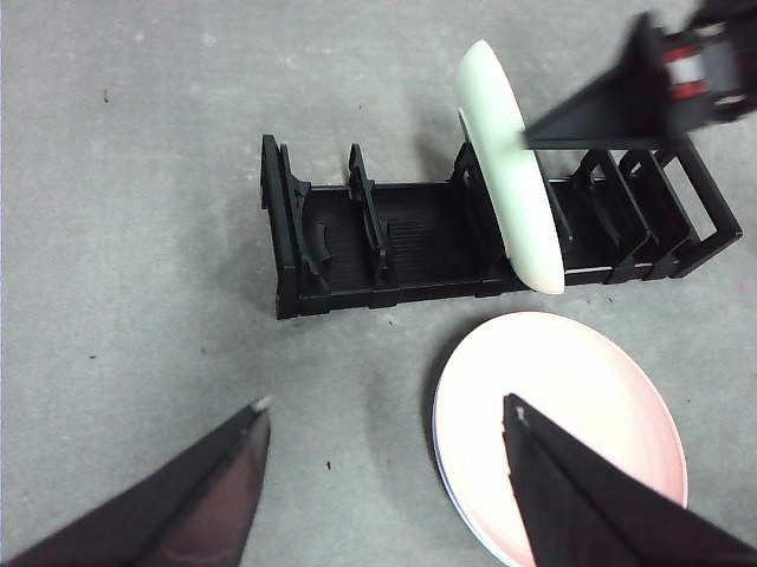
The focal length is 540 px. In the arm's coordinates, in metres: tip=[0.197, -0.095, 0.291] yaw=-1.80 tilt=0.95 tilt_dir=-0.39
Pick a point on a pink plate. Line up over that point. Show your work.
Pink plate: pixel (569, 414)
Going straight down, the gripper lands at: (298, 557)
Gap right in the image ≈ 0.208 m
Gap up in the image ≈ 0.107 m
Image right, in the arm's axes = (cos(yaw), sin(yaw)) = (cos(-1.80), sin(-1.80)) = (-0.227, -0.974)
Image up, in the arm's axes = (-sin(yaw), cos(yaw)) = (0.974, -0.227)
Move = gap right * image right + gap up * image up = 0.208 * (-0.227, -0.974) + 0.107 * (0.974, -0.227) = (0.057, -0.227) m
Goal = tip + move = (0.197, -0.095) + (0.057, -0.227) = (0.254, -0.322) m
Length of the move = sqrt(0.057^2 + (-0.227)^2) = 0.234 m
Already lined up (within 0.02 m)? 0.234 >= 0.02, so no
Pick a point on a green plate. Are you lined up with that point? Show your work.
Green plate: pixel (508, 177)
Going straight down, the gripper lands at: (298, 557)
Gap right in the image ≈ 0.098 m
Gap up in the image ≈ 0.191 m
Image right, in the arm's axes = (cos(yaw), sin(yaw)) = (cos(-1.80), sin(-1.80)) = (-0.227, -0.974)
Image up, in the arm's axes = (-sin(yaw), cos(yaw)) = (0.974, -0.227)
Move = gap right * image right + gap up * image up = 0.098 * (-0.227, -0.974) + 0.191 * (0.974, -0.227) = (0.164, -0.139) m
Goal = tip + move = (0.197, -0.095) + (0.164, -0.139) = (0.361, -0.234) m
Length of the move = sqrt(0.164^2 + (-0.139)^2) = 0.215 m
Lined up (within 0.02 m)? 0.215 >= 0.02, so no
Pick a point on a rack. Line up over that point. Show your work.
Rack: pixel (402, 248)
Going straight down, the gripper lands at: (298, 557)
Gap right in the image ≈ 0.069 m
Gap up in the image ≈ 0.239 m
Image right, in the arm's axes = (cos(yaw), sin(yaw)) = (cos(-1.80), sin(-1.80)) = (-0.227, -0.974)
Image up, in the arm's axes = (-sin(yaw), cos(yaw)) = (0.974, -0.227)
Move = gap right * image right + gap up * image up = 0.069 * (-0.227, -0.974) + 0.239 * (0.974, -0.227) = (0.217, -0.121) m
Goal = tip + move = (0.197, -0.095) + (0.217, -0.121) = (0.414, -0.216) m
Length of the move = sqrt(0.217^2 + (-0.121)^2) = 0.248 m
Already lined up (within 0.02 m)? 0.248 >= 0.02, so no
